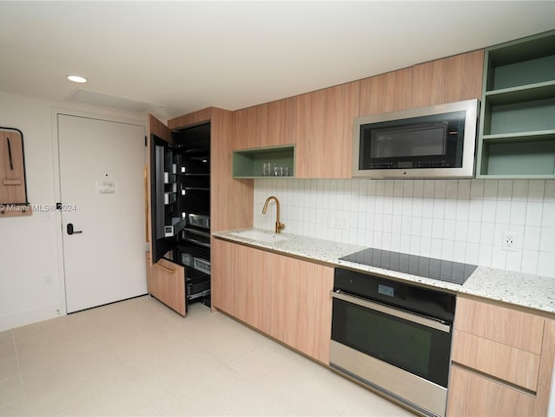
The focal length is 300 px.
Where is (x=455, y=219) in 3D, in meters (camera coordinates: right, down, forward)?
(1.25, 0.08, 2.18)

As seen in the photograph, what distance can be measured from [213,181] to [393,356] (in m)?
2.18

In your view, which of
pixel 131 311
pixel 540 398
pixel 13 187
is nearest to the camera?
pixel 540 398

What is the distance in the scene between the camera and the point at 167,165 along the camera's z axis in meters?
3.10

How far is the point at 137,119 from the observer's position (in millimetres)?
3427

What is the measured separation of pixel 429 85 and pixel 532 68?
54 cm

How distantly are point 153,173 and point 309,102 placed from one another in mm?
1570

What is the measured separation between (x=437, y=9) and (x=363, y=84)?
876 millimetres

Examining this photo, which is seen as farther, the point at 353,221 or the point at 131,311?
the point at 131,311

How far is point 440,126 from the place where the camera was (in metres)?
1.84

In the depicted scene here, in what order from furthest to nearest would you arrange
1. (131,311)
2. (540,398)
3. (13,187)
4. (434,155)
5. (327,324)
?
(131,311), (13,187), (327,324), (434,155), (540,398)

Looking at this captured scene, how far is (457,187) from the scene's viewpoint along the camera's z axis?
2.16 metres

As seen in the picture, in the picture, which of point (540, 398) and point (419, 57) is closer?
point (540, 398)

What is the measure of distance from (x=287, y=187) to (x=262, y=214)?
0.44m

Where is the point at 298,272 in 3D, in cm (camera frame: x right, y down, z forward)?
(17, 51, 240)

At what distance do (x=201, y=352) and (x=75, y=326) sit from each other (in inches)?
54.5

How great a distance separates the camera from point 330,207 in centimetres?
285

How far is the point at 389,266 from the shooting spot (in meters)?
2.01

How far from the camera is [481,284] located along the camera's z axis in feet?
5.62

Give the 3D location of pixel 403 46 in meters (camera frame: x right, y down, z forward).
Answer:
(0.72, -0.93, 1.75)

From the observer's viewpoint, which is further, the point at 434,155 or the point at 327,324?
the point at 327,324

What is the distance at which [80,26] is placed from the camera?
149 centimetres

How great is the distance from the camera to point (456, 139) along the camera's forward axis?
1783 millimetres
